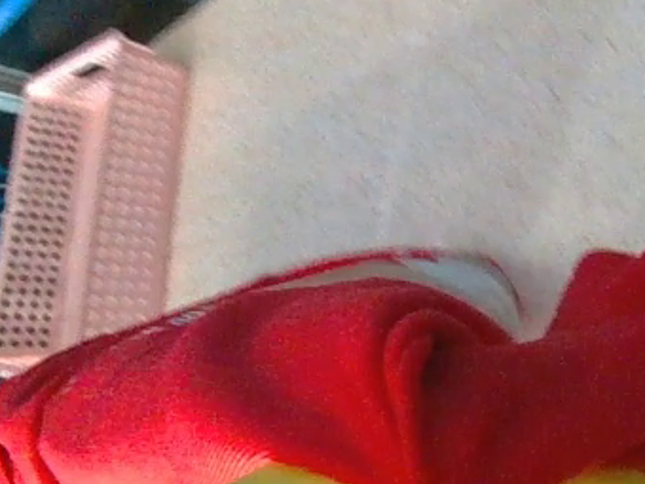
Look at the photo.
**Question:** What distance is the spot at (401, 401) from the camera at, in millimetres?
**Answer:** Around 82 mm.

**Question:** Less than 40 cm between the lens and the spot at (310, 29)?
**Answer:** no

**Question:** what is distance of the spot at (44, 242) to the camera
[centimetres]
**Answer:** Close to 94.1 cm.

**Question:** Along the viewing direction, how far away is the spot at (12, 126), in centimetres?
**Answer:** 97.6 cm, roughly.

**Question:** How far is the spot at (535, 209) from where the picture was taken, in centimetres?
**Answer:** The camera is 43.9 cm from the spot at (535, 209).

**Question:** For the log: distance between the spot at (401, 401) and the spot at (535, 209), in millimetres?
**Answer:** Approximately 378 mm.

